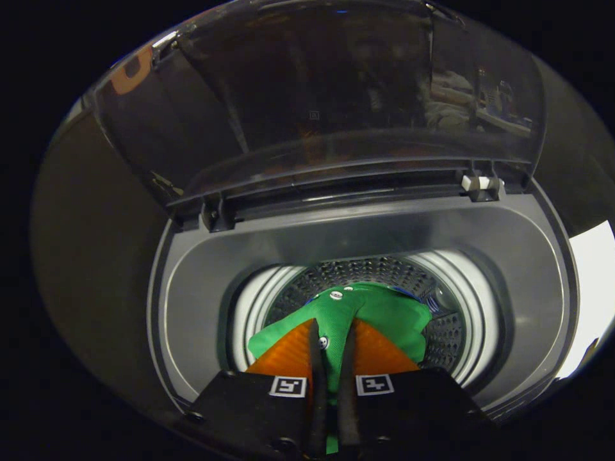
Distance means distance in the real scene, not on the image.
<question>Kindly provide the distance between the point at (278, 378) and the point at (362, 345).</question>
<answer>5.3 centimetres</answer>
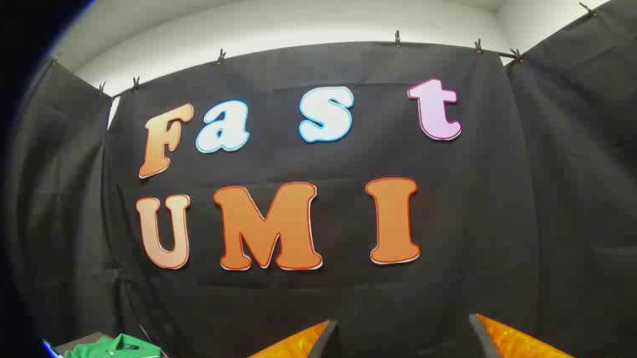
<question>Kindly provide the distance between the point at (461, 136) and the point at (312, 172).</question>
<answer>60.1 centimetres</answer>
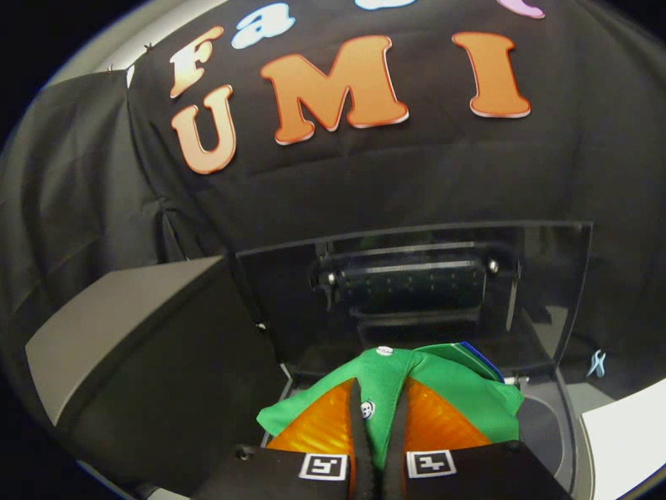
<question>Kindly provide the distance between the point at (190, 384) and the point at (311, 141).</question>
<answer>73.2 centimetres</answer>
